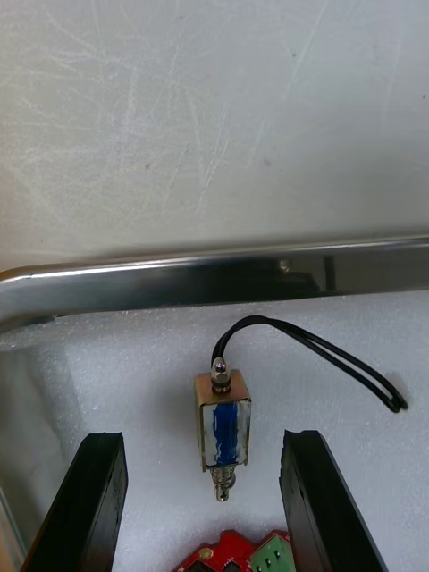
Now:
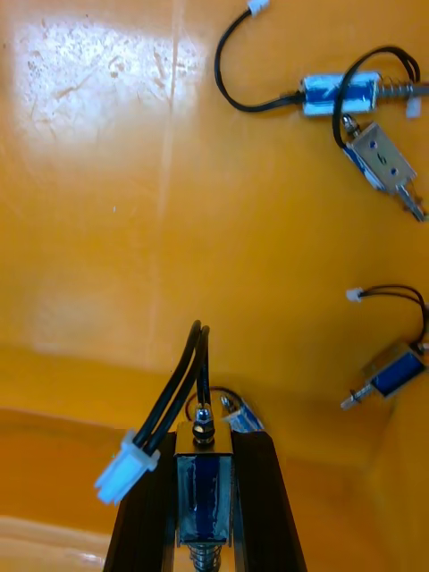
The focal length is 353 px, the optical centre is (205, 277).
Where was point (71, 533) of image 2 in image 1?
out of view
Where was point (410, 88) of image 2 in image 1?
out of view
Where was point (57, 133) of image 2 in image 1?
out of view
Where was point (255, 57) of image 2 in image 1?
out of view
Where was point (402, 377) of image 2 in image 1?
out of view
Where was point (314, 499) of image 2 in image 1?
out of view
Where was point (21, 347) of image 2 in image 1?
out of view
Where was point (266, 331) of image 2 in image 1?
out of view
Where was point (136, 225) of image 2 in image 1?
out of view
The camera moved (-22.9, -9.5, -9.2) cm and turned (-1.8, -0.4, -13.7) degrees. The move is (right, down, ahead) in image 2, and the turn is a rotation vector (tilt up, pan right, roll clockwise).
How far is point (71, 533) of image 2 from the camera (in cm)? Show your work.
Same point in image 1: out of view, so can't triangulate
Depth ≈ 18.0 cm
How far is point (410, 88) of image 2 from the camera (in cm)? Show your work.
Same point in image 1: out of view, so can't triangulate
Depth ≈ 14.5 cm
